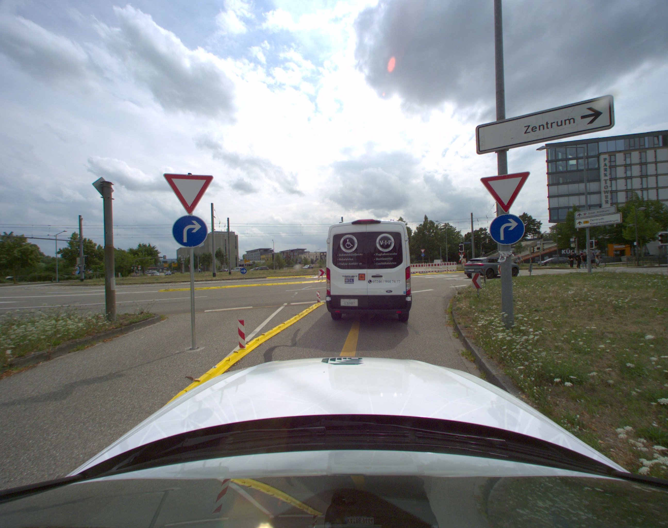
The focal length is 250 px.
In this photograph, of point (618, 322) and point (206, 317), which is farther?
point (206, 317)

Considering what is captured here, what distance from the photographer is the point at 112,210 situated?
6836mm

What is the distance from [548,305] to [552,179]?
12.9 feet

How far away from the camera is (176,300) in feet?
37.2

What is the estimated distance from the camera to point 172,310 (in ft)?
29.0

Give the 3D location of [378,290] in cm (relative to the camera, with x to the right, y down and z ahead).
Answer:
(86, 60, 545)

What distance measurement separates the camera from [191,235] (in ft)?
15.2

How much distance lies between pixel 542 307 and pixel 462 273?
13.2 m

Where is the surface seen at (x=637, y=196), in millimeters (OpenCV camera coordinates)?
(56898, -12448, 47617)

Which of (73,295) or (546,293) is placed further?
(73,295)

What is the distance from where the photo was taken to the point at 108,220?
6640 mm

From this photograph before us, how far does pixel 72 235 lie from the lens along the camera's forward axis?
54.0m

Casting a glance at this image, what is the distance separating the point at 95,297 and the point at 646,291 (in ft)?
81.2

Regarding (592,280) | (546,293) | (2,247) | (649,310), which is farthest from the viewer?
(2,247)

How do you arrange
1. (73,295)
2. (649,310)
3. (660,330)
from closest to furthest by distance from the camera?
(660,330) → (649,310) → (73,295)

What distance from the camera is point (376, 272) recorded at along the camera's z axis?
5.49m

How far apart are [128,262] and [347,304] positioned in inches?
3737

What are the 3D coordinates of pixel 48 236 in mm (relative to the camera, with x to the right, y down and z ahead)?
(-32048, -2858, 27554)

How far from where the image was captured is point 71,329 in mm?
5134

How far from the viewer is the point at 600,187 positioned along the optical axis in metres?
59.3

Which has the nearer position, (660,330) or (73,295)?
(660,330)

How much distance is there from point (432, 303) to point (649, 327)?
4.87m

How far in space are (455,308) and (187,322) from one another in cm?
738
